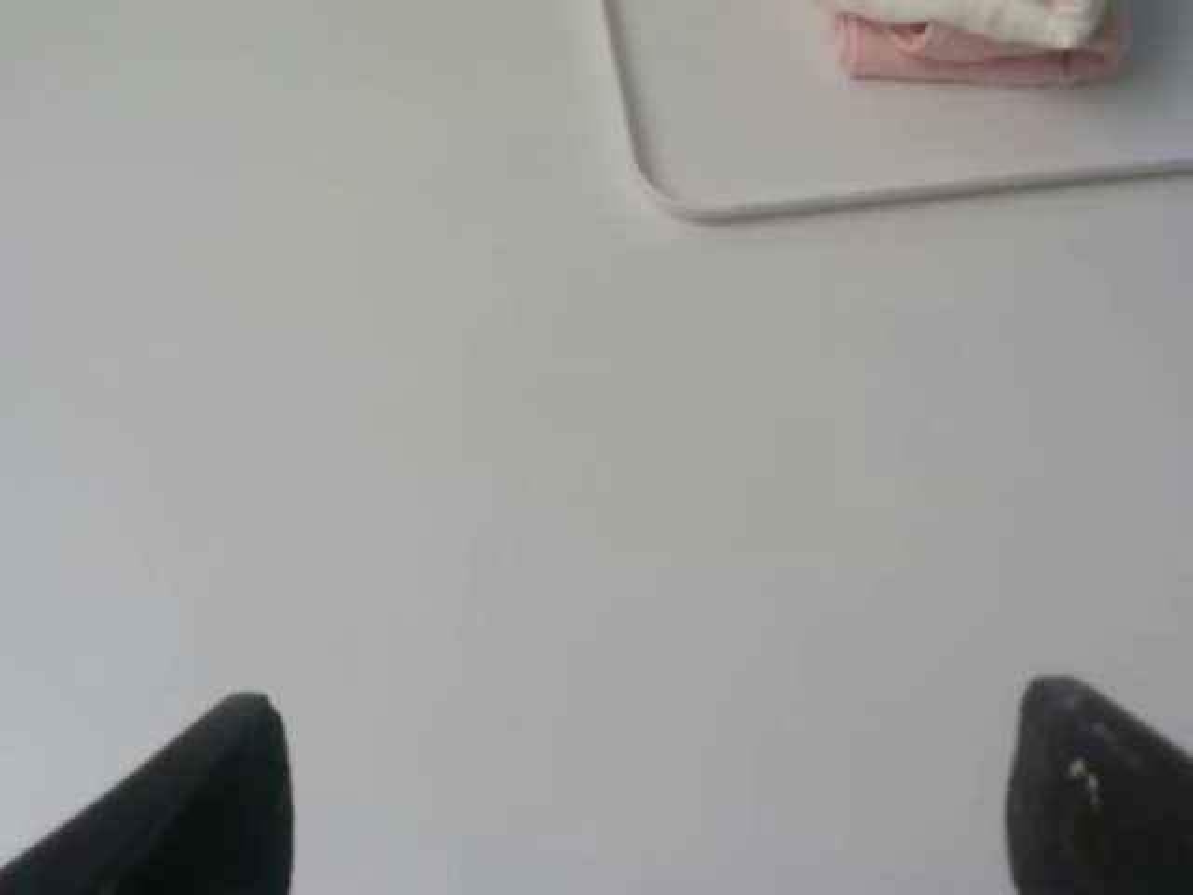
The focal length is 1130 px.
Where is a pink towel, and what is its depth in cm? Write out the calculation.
Pixel: (877, 51)
Endpoints: (841, 55), (1129, 41)
Apparent size = √((1129 - 841)² + (55 - 41)²) = 288 px
Real size ≈ 13.3 cm
Depth = focal length · real size / apparent size = 1130 · 13.3 / 288 = 52.2 cm
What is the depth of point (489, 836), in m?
0.382
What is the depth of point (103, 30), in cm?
54.7
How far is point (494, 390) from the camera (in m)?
0.464
